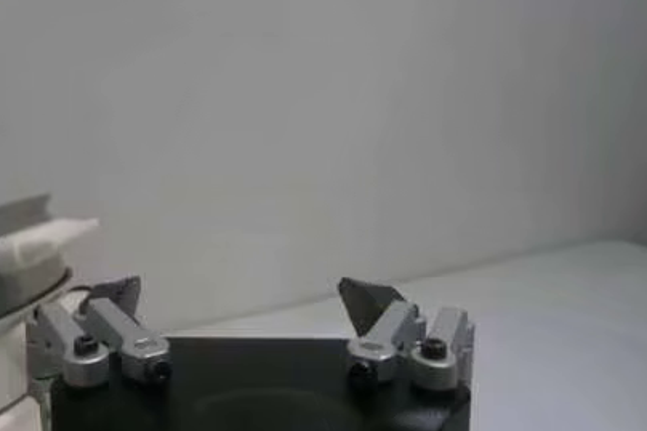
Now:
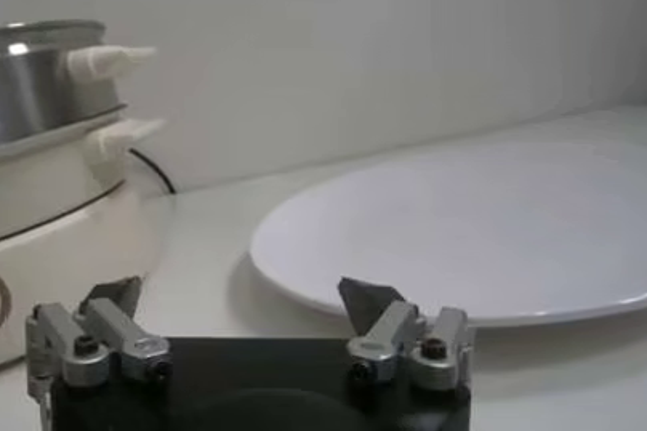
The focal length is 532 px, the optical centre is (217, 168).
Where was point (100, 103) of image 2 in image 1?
[45, 283]
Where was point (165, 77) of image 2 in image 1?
[140, 214]
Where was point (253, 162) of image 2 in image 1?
[232, 299]
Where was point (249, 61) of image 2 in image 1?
[224, 196]
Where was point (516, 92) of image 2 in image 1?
[499, 222]
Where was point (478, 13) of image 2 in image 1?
[452, 145]
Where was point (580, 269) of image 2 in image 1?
out of view
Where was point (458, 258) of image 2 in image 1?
out of view
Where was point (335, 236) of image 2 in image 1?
hidden
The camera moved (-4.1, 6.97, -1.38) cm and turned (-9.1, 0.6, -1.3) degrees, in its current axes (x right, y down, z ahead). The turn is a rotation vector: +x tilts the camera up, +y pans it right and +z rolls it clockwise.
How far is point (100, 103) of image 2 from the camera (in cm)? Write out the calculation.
Match in image 1: (45, 283)
Lens distortion: small
With the camera's turn undone = (45, 283) rotated by (9.1, -0.6, 1.3) degrees = (41, 193)
Shift in y = 193 - 103 = 90 px
Pixels from centre = 193 - 168 = 25 px
Depth = (focal length * move down - pixels from centre * move ahead) / shift = (532 * 6.97 - 25 * (-1.38)) / 90 = (3708.04 - (-34.5)) / 90 = 3742.54 / 90 = 41.6 cm
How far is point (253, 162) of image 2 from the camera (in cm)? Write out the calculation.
Match in image 1: (232, 299)
Lens distortion: small
With the camera's turn undone = (232, 299) rotated by (9.1, -0.6, 1.3) degrees = (224, 212)
Shift in y = 212 - 162 = 50 px
Pixels from centre = 212 - 168 = 44 px
Depth = (focal length * move down - pixels from centre * move ahead) / shift = (532 * 6.97 - 44 * (-1.38)) / 50 = (3708.04 - (-60.72)) / 50 = 3768.76 / 50 = 75.4 cm
